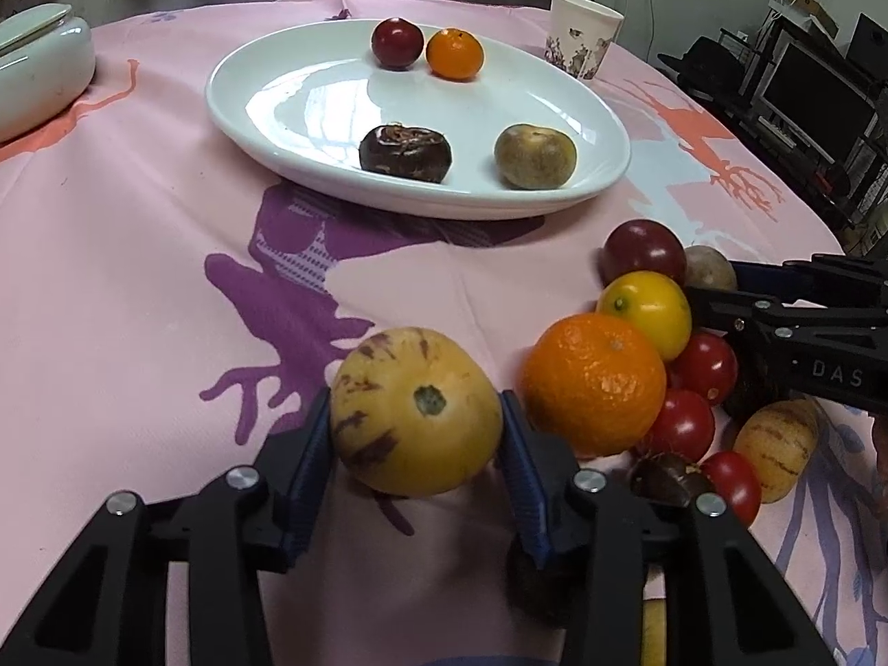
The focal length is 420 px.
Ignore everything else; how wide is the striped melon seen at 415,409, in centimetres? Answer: The striped melon seen at 415,409 has a width of 4.4 centimetres.
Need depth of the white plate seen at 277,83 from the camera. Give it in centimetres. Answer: The z-distance from the camera to the white plate seen at 277,83 is 24.3 centimetres.
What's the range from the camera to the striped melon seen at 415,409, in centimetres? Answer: The depth of the striped melon seen at 415,409 is 9.7 centimetres.
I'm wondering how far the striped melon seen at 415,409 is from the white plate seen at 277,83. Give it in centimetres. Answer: The estimated distance from the striped melon seen at 415,409 to the white plate seen at 277,83 is 23.8 centimetres.
